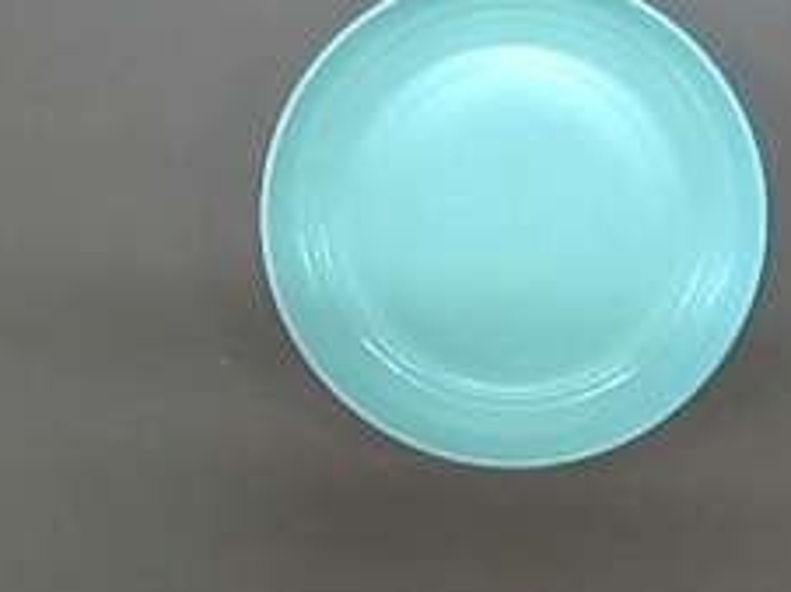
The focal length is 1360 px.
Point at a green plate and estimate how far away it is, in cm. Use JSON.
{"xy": [509, 211], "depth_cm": 54.9}
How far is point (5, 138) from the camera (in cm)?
55.8
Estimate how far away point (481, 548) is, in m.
0.567
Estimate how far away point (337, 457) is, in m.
0.566
